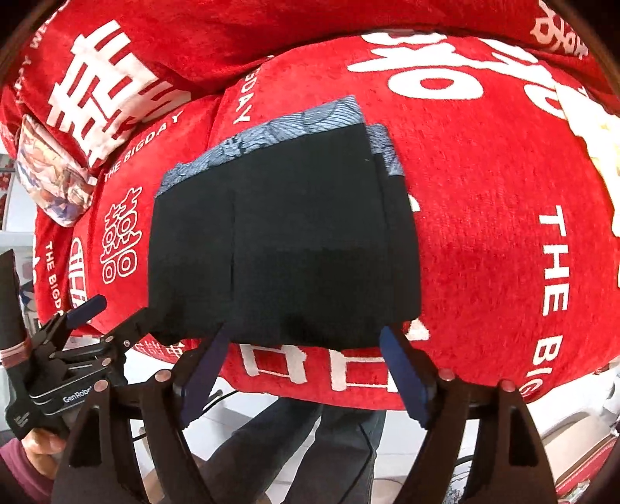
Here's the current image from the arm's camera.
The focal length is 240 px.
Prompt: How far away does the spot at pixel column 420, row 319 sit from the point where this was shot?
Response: Roughly 19.4 centimeters.

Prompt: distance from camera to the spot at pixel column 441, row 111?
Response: Roughly 18.6 centimeters.

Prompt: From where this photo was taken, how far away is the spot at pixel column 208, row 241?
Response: Roughly 20.2 centimeters.

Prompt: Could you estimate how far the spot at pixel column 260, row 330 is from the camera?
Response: Roughly 17.8 centimeters.

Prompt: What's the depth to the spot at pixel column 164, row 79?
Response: Roughly 27.4 centimeters.

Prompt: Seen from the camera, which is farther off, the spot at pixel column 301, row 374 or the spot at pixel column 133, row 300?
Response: The spot at pixel column 133, row 300.

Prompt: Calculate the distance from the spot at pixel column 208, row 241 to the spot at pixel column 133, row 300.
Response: Roughly 28.4 centimeters.

